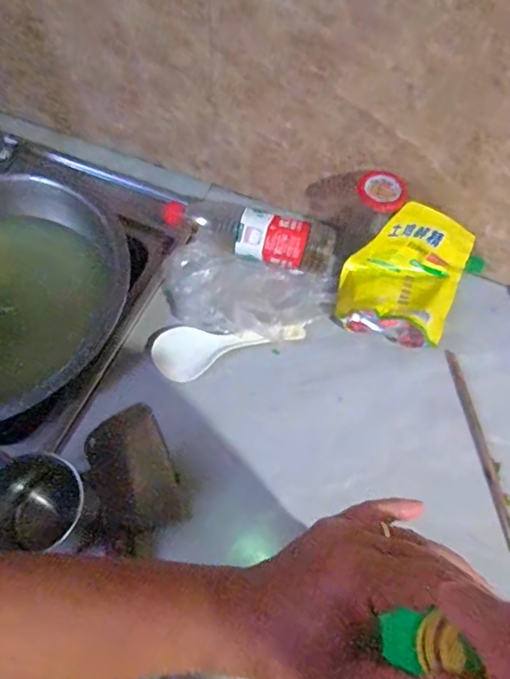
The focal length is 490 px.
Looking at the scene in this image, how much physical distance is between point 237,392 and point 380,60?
39.0 cm

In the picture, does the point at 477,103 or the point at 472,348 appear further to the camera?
the point at 472,348

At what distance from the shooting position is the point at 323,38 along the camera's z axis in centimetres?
51.1

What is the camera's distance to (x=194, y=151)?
0.72 meters

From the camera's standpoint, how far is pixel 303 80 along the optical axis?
56.1cm

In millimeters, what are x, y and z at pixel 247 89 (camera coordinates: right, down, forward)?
(-10, -308, 605)

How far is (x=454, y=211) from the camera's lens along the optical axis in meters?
0.62

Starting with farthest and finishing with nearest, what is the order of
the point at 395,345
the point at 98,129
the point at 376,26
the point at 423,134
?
the point at 98,129, the point at 395,345, the point at 423,134, the point at 376,26

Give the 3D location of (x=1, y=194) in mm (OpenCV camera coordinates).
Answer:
(-365, -209, 709)

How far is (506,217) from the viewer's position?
1.972 ft

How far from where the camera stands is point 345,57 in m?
0.52

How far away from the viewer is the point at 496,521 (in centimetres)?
51.3

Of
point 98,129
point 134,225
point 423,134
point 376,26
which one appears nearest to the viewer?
point 376,26

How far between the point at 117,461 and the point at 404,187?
0.47 meters

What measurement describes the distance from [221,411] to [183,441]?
5.7cm

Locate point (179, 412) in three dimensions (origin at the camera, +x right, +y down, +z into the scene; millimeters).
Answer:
(-90, 87, 585)

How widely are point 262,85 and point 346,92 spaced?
4.14 inches

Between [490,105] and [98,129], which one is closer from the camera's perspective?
[490,105]

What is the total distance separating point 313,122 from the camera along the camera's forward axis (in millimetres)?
602

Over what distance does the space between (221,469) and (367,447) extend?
16.8 cm

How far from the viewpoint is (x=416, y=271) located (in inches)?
26.68

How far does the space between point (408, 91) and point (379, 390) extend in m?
0.33
